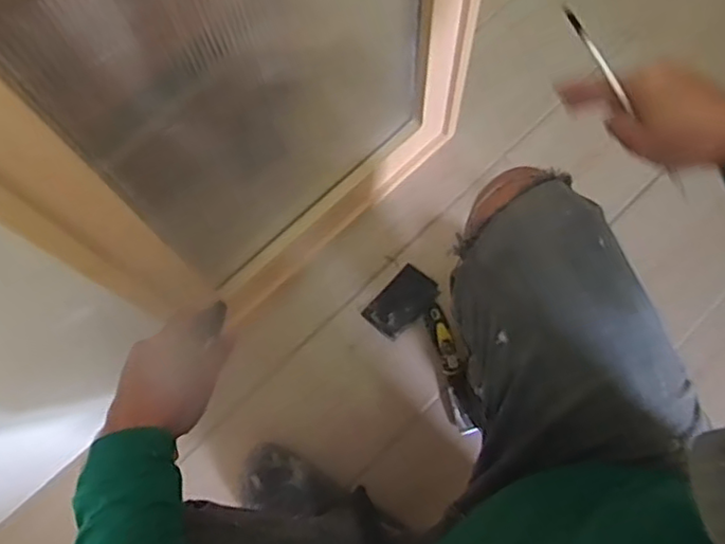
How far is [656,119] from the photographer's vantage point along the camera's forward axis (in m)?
0.49

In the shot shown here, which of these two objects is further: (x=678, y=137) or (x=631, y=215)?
(x=631, y=215)

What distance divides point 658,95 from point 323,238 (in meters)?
0.61

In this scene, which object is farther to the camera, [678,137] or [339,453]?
[339,453]

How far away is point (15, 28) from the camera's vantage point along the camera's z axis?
0.70 metres

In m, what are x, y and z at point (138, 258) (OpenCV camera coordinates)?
(-0.233, -0.014, 0.675)

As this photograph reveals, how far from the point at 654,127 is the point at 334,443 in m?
0.64

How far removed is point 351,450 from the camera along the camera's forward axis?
94.0cm

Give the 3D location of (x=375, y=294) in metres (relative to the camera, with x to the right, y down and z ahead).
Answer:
(0.020, 0.036, 1.016)

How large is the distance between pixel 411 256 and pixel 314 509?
405 mm

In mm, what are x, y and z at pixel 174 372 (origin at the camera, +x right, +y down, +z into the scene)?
(-156, 83, 538)

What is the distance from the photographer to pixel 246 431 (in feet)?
3.13

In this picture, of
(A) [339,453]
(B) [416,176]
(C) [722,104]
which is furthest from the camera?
(B) [416,176]

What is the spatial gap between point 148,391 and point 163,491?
0.08m

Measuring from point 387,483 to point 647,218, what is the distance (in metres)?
0.55

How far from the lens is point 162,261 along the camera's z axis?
72.2 centimetres

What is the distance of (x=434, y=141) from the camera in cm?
108.0

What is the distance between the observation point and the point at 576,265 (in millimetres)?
511

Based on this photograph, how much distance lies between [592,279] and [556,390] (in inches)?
3.67

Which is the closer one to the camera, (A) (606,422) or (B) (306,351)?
(A) (606,422)

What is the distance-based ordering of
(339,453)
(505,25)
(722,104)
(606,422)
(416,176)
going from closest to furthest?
(722,104)
(606,422)
(339,453)
(416,176)
(505,25)

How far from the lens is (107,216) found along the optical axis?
0.59 meters

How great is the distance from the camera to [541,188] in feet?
1.78
